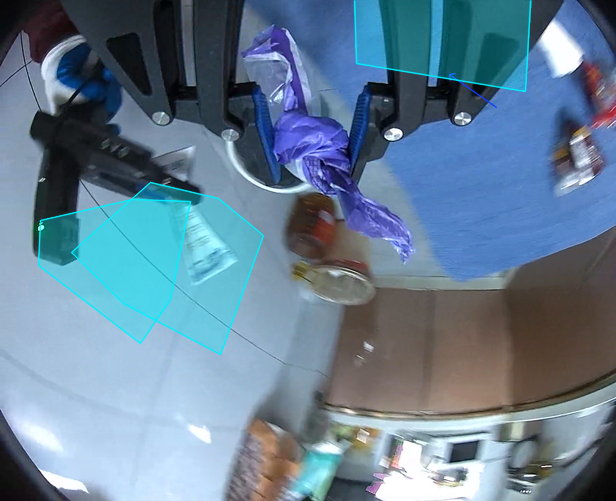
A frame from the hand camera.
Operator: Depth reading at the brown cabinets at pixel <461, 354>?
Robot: 82.6 centimetres.
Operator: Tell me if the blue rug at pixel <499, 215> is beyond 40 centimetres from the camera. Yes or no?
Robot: No.
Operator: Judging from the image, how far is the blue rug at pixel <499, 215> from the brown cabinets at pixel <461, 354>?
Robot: 89.8 centimetres.
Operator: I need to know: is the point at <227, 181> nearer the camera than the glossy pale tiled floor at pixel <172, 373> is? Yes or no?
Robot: No.
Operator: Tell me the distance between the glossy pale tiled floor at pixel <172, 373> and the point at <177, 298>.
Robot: 16.6 centimetres.
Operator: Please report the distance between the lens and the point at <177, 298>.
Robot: 41.2 centimetres.
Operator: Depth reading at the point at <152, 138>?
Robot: 34.2 centimetres.
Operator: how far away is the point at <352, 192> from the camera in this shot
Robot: 10.9 centimetres.
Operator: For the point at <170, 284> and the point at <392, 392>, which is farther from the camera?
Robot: The point at <392, 392>.
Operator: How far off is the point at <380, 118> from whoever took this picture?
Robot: 7.3 centimetres.
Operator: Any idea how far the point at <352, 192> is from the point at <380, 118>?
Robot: 4.2 centimetres.
